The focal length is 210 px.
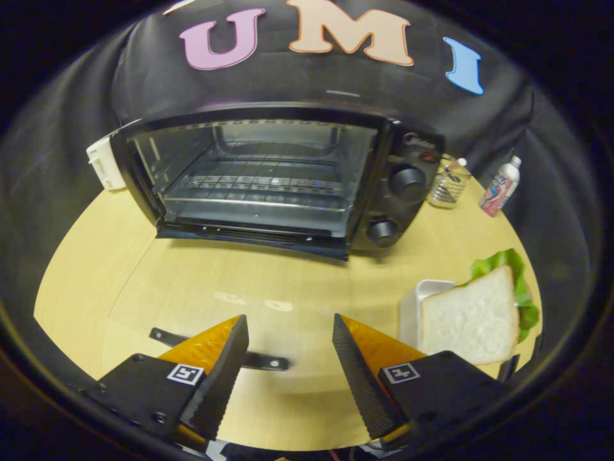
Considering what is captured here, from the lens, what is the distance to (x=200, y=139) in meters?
0.310

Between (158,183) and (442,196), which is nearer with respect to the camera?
(158,183)

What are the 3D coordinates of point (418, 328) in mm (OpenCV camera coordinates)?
(107, 104, 157)

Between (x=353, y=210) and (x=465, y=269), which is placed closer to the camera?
(x=353, y=210)

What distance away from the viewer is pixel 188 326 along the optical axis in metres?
0.183

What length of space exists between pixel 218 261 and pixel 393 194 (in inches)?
9.03

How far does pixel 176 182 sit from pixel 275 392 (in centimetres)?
33.5

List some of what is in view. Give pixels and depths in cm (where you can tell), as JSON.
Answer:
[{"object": "small white bottle", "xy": [499, 187]}, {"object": "wooden table", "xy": [93, 256]}, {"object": "clear glass holder", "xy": [448, 186]}, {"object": "glass door", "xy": [215, 282]}, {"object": "white dish", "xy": [416, 307], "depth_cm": 17.7}, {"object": "black toaster oven", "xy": [279, 173]}]

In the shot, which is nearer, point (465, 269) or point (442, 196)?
point (465, 269)

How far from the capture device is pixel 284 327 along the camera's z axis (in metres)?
0.197

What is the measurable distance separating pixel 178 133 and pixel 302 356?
369 millimetres

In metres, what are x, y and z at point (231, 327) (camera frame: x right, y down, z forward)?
(-0.049, 0.072, 0.117)

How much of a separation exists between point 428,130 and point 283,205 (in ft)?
0.634

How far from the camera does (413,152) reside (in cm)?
14.9

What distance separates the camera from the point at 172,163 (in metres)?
0.245

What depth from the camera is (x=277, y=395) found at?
13.6cm

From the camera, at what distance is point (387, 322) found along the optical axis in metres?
0.203

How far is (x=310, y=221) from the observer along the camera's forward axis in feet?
0.884
